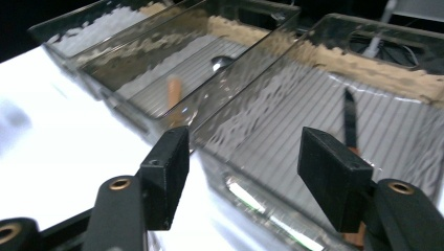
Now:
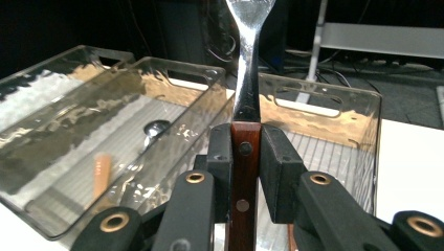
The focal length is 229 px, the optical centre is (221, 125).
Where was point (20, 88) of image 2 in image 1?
[104, 14]
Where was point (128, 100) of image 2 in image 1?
[196, 36]
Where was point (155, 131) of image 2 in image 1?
[221, 63]
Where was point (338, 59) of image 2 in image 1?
hidden
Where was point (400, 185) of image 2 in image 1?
out of view
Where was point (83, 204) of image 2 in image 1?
[157, 115]
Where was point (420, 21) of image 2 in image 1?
out of view
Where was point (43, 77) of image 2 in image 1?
[121, 7]
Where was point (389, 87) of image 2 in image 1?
out of view
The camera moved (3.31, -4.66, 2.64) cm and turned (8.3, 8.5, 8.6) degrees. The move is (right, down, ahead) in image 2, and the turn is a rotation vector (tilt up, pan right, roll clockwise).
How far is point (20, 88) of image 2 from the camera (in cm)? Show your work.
Same point in image 1: (104, 14)
Lens distortion: small
Corrected for the turn = (104, 14) rotated by (-8.3, -8.5, -8.6) degrees = (51, 66)
Shift in x = 51 - 20 = 31 px
Pixels from centre = 51 - 221 = -170 px
Depth = (focal length * move right - pixels from centre * move ahead) / shift = (229 * 3.31 - (-170) * 2.64) / 31 = (757.99 - (-448.8)) / 31 = 1206.79 / 31 = 38.9 cm
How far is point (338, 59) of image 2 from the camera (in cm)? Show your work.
Same point in image 1: hidden, so can't triangulate
Estimated depth: about 171.1 cm
